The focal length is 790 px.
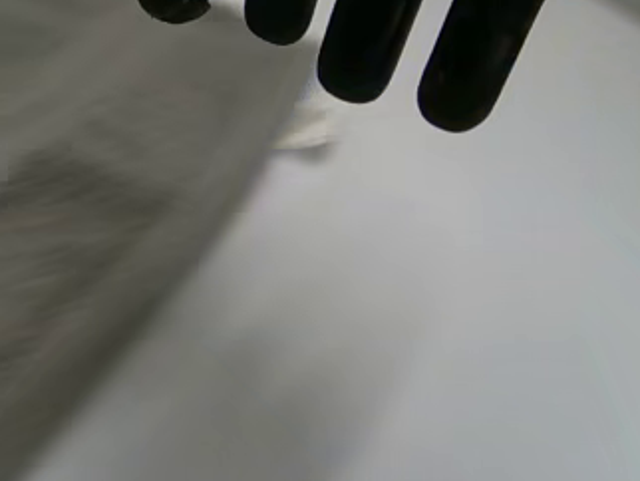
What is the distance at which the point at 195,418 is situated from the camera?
0.244 m

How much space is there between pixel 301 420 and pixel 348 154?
0.148 meters

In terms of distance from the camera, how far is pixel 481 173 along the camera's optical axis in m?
0.404

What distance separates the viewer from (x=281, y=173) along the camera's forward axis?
1.111 ft

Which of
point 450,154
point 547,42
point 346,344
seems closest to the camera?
point 346,344

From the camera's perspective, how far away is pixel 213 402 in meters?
0.250

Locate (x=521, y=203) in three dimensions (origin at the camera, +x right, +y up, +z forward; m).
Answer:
(0.096, 0.019, 0.399)

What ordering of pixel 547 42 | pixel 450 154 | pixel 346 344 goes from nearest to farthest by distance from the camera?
1. pixel 346 344
2. pixel 450 154
3. pixel 547 42

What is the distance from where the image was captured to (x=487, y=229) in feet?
1.219

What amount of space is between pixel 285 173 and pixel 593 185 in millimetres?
189

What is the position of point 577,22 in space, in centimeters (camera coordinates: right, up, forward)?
(19.5, 16.8, 62.4)

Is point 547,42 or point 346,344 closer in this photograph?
point 346,344

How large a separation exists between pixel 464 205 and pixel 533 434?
118 mm

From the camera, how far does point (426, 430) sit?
277 mm

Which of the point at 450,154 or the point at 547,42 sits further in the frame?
the point at 547,42

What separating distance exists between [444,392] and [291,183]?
0.344ft

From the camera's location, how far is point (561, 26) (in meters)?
0.607

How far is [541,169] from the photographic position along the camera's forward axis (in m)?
0.431

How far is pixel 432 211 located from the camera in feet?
1.191

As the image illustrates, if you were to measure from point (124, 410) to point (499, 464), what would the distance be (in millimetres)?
127

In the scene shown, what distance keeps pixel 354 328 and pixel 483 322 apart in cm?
5.9

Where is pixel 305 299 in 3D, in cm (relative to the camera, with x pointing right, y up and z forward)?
(-0.6, -2.1, 29.5)

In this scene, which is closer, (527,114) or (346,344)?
(346,344)
